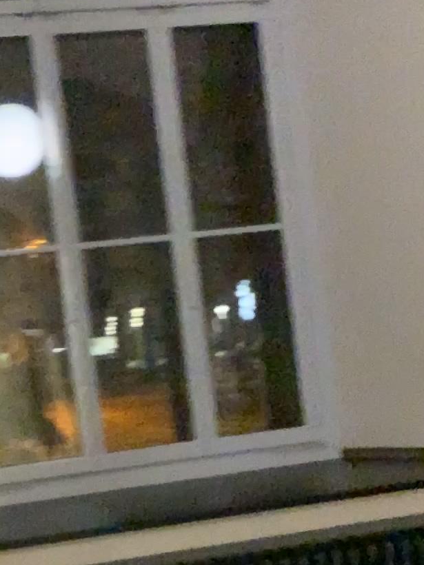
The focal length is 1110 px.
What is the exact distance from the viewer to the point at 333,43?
16.9 ft

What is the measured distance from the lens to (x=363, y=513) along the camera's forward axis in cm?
420

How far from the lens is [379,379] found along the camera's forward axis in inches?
199

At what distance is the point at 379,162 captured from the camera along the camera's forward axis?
5003mm
